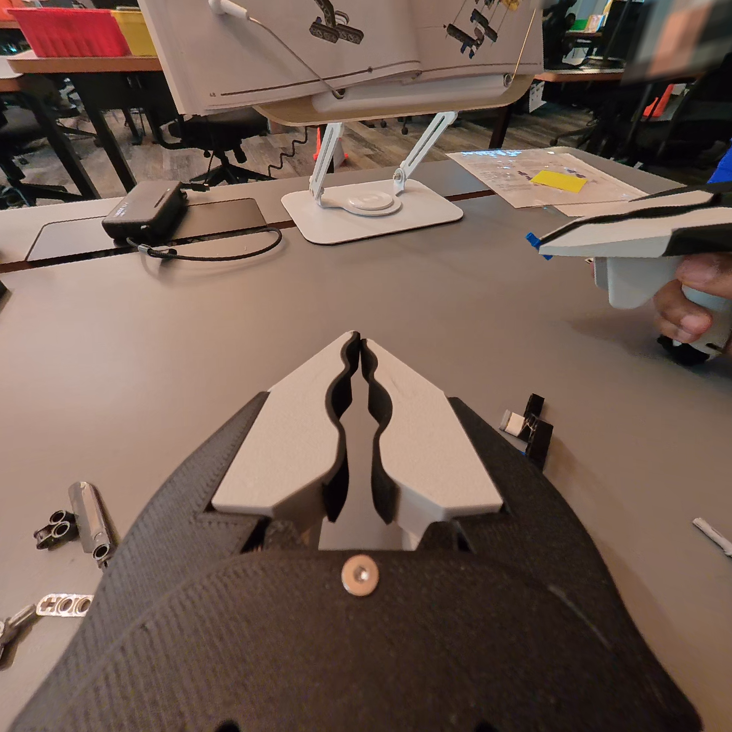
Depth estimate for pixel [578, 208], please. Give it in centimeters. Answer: 44.9 centimeters
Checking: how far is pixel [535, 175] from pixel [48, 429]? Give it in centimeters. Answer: 71.4 centimeters
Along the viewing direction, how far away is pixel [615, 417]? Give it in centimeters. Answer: 21.3 centimeters
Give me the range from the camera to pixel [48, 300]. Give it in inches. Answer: 11.1 inches
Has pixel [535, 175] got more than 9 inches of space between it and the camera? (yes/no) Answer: Yes
